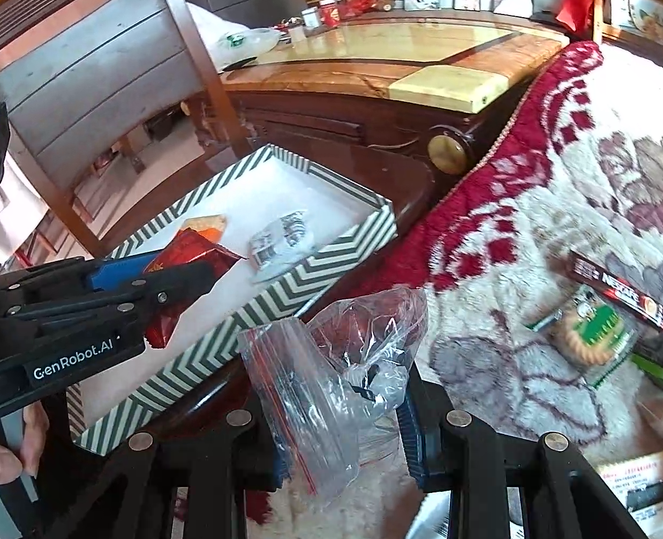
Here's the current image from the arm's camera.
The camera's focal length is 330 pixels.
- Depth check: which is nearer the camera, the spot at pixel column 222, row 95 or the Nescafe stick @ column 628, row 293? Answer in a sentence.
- Of the spot at pixel column 222, row 95 and the Nescafe stick @ column 628, row 293, the camera is closer to the Nescafe stick @ column 628, row 293.
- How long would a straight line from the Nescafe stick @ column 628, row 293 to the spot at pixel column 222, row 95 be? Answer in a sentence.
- The segment joining the Nescafe stick @ column 628, row 293 and the spot at pixel column 222, row 95 has a length of 59.6 centimetres.
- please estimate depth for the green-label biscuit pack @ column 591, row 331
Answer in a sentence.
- Measured from the camera, the green-label biscuit pack @ column 591, row 331 is 16.3 centimetres away.
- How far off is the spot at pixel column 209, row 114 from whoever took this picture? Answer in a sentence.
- From the viewpoint of this photo, the spot at pixel column 209, row 114 is 119.6 centimetres away.
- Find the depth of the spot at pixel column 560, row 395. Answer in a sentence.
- In camera coordinates, the spot at pixel column 560, row 395 has a depth of 16.3 centimetres.
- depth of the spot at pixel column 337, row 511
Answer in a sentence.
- The spot at pixel column 337, row 511 sits 15.8 centimetres from the camera.
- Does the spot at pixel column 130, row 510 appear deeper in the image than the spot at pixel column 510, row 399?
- no
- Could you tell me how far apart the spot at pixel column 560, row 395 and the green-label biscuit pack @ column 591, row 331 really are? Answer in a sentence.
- The actual distance between the spot at pixel column 560, row 395 and the green-label biscuit pack @ column 591, row 331 is close to 4.6 centimetres.
